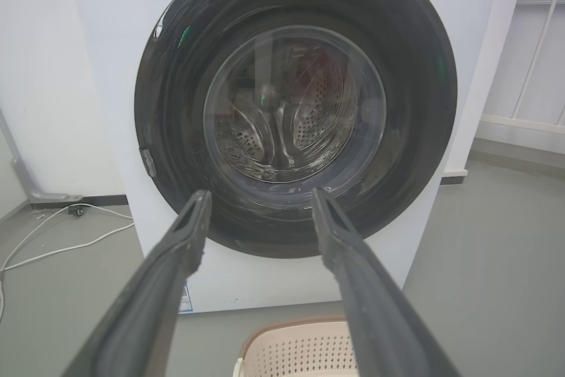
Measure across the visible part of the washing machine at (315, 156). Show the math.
True size: about 54.8 cm
Opposite edges: (115, 156), (445, 156)
Size in pixels = 445 - 115 = 330 px
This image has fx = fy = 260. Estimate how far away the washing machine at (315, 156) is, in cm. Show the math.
Distance from the camera = focal length * true size / size in pixels = 260 * 54.8 / 330 = 43.2 cm
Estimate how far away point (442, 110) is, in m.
0.382
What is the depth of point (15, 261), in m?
0.842
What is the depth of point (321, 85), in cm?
44.6
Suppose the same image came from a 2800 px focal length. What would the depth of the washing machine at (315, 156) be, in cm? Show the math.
Distance from the camera = focal length * true size / size in pixels = 2800 * 54.8 / 330 = 465.0 cm
